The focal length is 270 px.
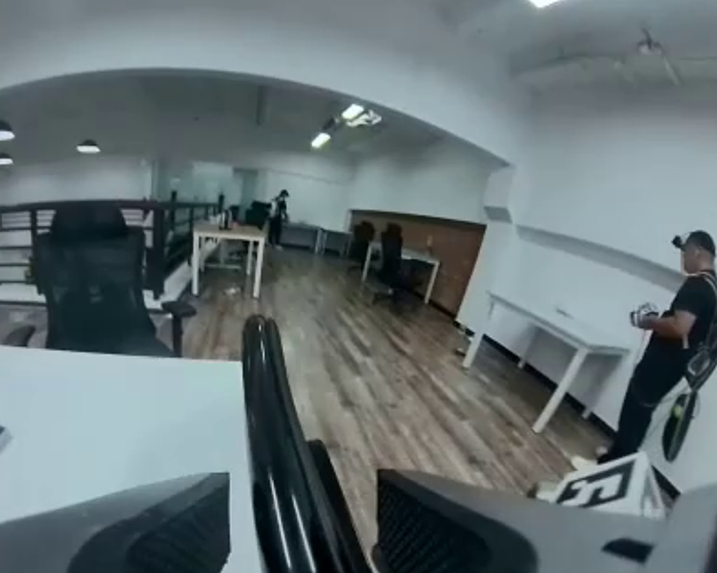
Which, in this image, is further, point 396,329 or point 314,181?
point 314,181

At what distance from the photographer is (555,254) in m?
2.860

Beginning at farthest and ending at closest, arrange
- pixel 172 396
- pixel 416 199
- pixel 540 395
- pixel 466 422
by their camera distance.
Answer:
pixel 416 199
pixel 540 395
pixel 466 422
pixel 172 396

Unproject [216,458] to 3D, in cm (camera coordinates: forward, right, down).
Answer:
(26.3, -16.9, 20.8)

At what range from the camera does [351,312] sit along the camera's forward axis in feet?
11.133

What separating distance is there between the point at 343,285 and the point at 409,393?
2997 millimetres

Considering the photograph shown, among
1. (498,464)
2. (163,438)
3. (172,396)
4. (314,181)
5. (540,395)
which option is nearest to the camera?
(163,438)

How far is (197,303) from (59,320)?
1897 millimetres

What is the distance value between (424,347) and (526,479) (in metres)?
1.662

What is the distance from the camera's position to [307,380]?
176.1cm

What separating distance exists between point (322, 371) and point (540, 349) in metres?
2.462

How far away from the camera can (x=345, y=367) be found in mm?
2048

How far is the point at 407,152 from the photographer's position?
566.3 centimetres

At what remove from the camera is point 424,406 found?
179.6 cm

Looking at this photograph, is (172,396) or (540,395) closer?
(172,396)

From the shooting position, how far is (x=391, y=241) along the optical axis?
4.056 meters

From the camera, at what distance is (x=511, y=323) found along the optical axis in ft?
10.596

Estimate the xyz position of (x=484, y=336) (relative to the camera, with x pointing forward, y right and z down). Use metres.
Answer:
(3.566, 1.679, 0.618)

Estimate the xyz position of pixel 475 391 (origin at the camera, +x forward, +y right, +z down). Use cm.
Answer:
(217.2, 100.1, 83.9)

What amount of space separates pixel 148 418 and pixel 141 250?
46.56 inches

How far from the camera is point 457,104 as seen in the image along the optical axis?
2709 mm

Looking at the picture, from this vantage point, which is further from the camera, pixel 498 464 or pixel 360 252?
pixel 360 252

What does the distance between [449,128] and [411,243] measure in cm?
280.0
